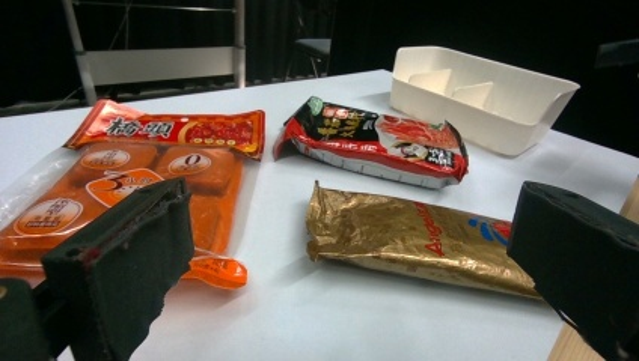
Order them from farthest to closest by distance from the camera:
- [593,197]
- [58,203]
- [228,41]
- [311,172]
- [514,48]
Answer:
[228,41]
[514,48]
[593,197]
[311,172]
[58,203]

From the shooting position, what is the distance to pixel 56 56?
1687mm

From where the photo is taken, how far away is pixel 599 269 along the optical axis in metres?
0.063

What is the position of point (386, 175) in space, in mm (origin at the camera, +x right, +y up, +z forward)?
(69, 6, 339)

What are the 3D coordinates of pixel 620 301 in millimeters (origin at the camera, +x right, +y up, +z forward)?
(55, -22, 60)

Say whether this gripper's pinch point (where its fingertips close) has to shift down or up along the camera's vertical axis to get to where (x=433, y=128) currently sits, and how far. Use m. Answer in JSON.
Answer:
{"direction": "up", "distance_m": 0.071}

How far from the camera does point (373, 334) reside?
0.194 meters

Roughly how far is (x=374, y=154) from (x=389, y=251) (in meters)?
0.141

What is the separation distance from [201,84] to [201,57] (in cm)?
50.2

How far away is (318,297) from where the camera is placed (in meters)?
0.212

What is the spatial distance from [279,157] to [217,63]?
1661 millimetres

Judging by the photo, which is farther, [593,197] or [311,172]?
[593,197]

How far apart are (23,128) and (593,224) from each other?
462 millimetres

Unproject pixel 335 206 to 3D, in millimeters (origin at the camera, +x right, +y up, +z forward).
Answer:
(12, -21, 263)

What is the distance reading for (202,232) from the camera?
0.229 meters

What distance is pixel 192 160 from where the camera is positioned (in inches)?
11.49

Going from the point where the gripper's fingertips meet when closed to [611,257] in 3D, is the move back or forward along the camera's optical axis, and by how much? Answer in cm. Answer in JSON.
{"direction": "back", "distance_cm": 5.3}

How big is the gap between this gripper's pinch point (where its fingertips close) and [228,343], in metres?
0.120

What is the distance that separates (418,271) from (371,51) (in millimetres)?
1435

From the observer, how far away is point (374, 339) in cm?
19.2

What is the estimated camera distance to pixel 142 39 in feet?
5.726

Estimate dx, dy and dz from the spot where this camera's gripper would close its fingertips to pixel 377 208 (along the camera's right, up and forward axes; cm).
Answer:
(3.6, -1.4, 14.7)

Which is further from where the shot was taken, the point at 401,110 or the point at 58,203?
the point at 401,110

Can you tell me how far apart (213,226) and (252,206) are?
0.048 meters

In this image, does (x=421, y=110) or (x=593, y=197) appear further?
(x=421, y=110)

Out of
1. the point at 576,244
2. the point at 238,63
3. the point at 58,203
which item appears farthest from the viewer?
the point at 238,63

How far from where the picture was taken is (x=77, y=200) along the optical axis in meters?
0.223
